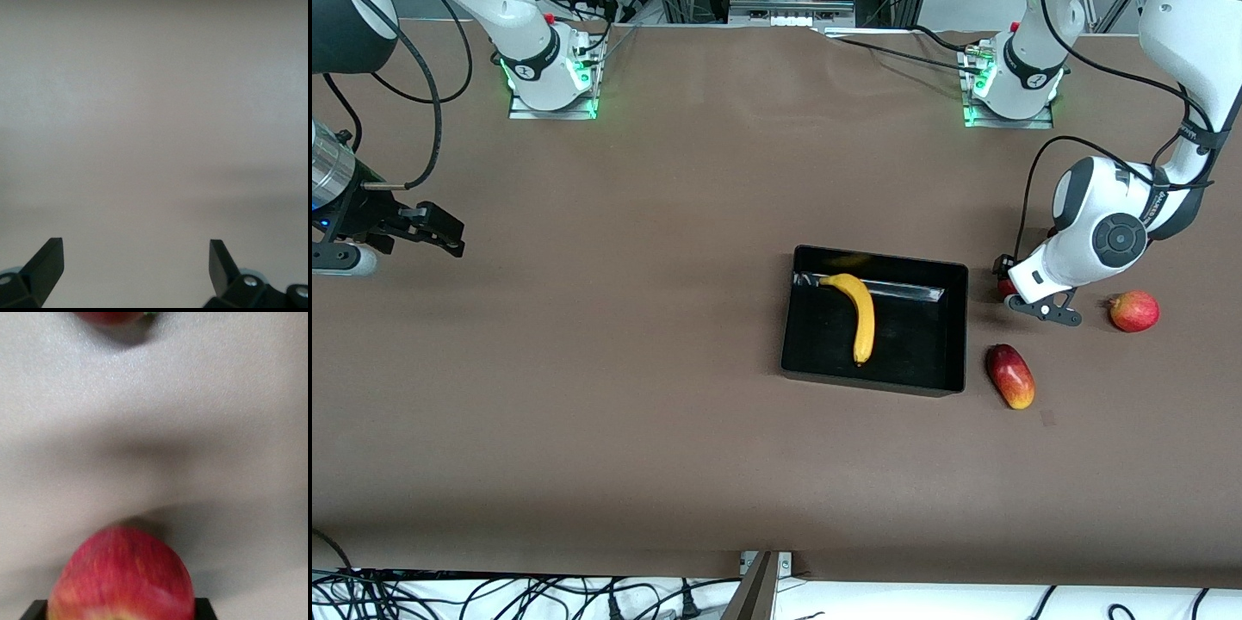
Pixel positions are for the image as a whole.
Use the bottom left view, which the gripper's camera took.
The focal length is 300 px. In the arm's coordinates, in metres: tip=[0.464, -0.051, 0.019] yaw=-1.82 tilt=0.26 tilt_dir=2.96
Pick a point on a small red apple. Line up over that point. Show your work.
Small red apple: at (119, 593)
Where the gripper would land: (122, 610)
Offset right in the image ≈ 0.001 m
Offset up in the image ≈ 0.033 m
Image right, in the arm's axes = (cos(yaw), sin(yaw)) = (cos(-1.82), sin(-1.82)) = (-0.247, -0.969)
Image up, in the arm's axes = (-sin(yaw), cos(yaw)) = (0.969, -0.247)
Move = offset right × image right + offset up × image up = 0.001 × (-0.247, -0.969) + 0.033 × (0.969, -0.247) = (0.032, -0.009) m
New position = tip + move = (0.464, -0.051) + (0.032, -0.009) = (0.496, -0.060) m
Length of the move = √(0.032² + (-0.009)²) = 0.033 m
Lined up before the move (within 0.02 m)? 0.033 ≥ 0.02, so no
